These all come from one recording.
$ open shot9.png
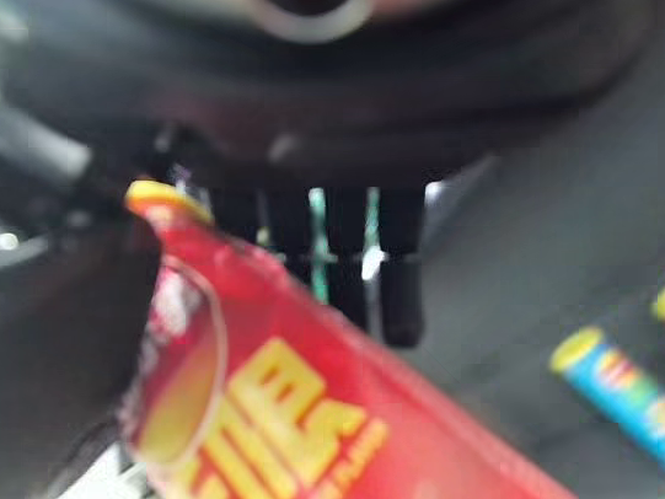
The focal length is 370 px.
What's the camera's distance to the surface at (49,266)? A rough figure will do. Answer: 5 centimeters
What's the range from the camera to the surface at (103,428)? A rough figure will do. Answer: 7 centimeters
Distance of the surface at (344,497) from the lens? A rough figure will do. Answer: 6 centimeters
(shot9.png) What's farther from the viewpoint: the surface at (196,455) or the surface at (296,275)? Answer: The surface at (296,275)
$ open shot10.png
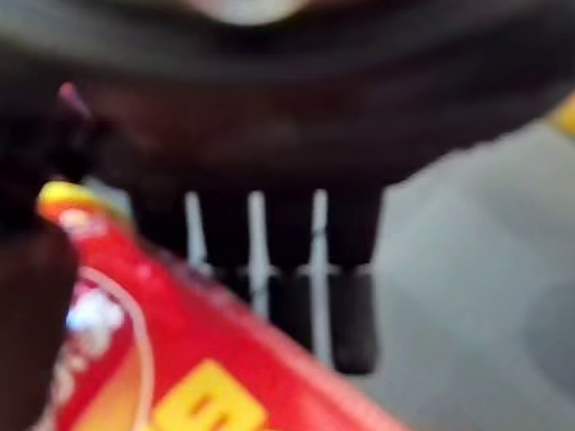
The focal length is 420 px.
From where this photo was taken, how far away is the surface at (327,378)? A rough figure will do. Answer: 9 centimeters
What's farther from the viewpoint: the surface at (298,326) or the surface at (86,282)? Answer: The surface at (298,326)
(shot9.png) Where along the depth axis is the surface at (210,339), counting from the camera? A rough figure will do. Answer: 7 centimeters
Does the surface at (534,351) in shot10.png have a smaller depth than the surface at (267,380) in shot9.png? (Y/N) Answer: N
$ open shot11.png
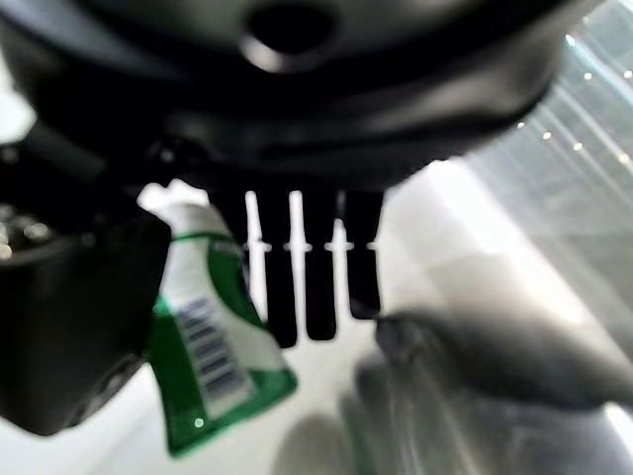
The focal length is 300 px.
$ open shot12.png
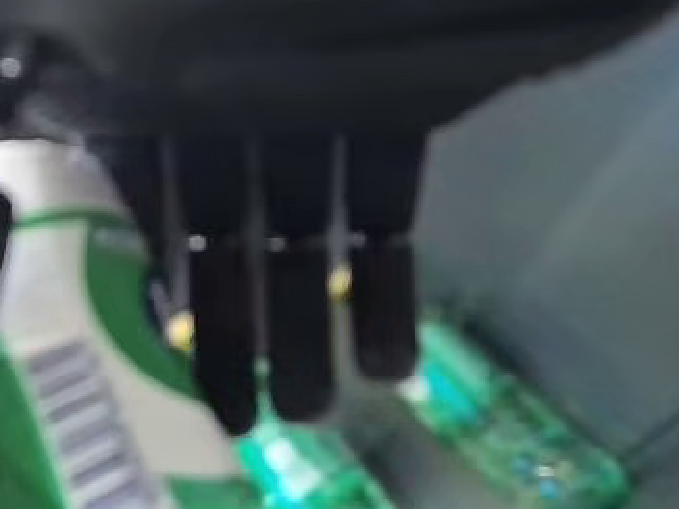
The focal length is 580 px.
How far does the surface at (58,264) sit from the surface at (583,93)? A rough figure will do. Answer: 35 centimeters
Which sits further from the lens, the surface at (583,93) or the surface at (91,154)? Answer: The surface at (583,93)
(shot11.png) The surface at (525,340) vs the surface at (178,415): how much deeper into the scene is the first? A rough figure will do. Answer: 5 centimeters
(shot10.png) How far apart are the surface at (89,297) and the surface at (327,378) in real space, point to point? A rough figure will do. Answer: 5 centimeters
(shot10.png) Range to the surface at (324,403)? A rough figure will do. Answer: 8 centimeters
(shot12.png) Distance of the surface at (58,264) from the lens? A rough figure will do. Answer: 8 centimeters
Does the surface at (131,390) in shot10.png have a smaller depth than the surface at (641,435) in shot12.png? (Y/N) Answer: Y
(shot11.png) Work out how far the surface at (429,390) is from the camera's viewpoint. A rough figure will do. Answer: 13 centimeters
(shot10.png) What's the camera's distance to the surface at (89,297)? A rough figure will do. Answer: 9 centimeters
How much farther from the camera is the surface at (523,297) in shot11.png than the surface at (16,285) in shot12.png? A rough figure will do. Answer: 7 centimeters
